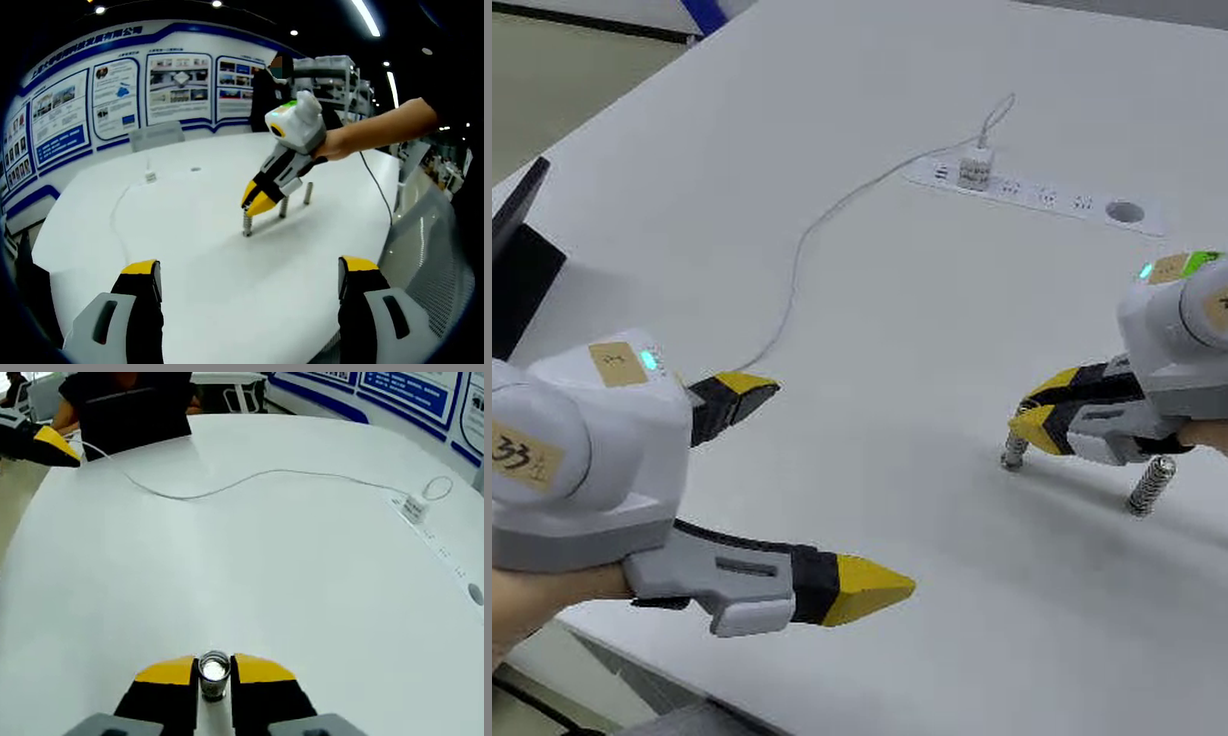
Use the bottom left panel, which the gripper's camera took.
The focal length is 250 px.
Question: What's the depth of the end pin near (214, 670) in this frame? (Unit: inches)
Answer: Estimated at 4.6 in.

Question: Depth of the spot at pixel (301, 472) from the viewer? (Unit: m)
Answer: Somewhere near 0.397 m.

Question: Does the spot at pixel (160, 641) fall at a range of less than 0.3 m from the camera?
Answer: yes

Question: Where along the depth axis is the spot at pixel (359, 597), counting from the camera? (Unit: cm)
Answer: It's 22.9 cm away.

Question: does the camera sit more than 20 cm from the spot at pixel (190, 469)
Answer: yes

